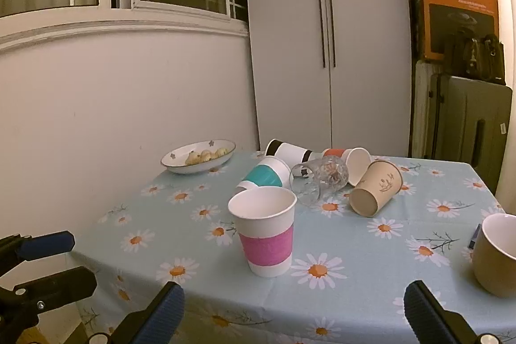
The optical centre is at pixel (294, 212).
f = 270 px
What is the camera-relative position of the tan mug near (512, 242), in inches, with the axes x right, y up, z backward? (10.7, -1.6, -10.1)
